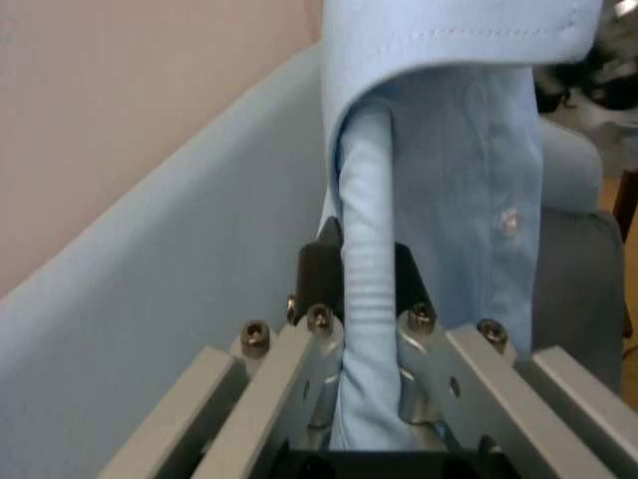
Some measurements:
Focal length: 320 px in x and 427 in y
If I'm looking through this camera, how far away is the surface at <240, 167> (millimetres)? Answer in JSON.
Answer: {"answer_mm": 669}
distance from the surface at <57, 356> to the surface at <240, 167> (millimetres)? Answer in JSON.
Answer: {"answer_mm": 385}
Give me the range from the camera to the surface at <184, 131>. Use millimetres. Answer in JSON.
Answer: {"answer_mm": 694}
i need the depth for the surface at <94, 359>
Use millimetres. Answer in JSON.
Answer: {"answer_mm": 489}
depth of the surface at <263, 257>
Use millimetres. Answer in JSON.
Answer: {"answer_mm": 728}
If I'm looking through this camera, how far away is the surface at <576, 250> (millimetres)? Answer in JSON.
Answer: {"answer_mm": 661}
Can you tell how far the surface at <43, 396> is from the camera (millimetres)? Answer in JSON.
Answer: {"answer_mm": 448}
